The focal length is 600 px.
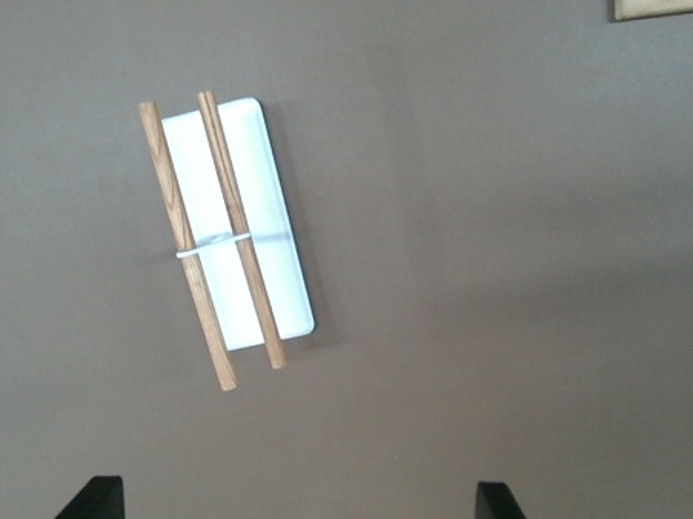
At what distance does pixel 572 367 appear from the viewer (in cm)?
61.5

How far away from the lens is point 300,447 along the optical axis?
0.642m

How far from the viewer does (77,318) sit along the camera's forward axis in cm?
62.6

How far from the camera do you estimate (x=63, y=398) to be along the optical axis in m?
0.642

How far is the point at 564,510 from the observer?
25.25 inches

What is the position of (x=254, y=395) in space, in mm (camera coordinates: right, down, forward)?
(-99, 147, 634)

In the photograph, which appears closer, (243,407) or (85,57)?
(85,57)

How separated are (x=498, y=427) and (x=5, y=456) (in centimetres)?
55.3

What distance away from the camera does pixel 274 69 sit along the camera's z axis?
577 mm

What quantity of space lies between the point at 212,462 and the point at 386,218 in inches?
13.02

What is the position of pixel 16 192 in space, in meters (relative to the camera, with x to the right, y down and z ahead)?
(-0.339, -0.068, 0.606)

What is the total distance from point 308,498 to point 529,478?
0.801ft

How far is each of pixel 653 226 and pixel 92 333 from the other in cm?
58.5

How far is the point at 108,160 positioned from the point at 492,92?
1.253 feet

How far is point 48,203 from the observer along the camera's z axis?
60.7 centimetres

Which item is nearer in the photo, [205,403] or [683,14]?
[683,14]

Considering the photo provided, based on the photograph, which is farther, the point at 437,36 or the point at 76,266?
the point at 76,266

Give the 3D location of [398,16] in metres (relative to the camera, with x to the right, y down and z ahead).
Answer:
(0.048, -0.226, 0.565)

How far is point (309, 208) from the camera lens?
59.8 cm

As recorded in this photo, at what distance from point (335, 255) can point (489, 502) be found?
18.72 inches

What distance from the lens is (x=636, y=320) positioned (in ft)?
1.981
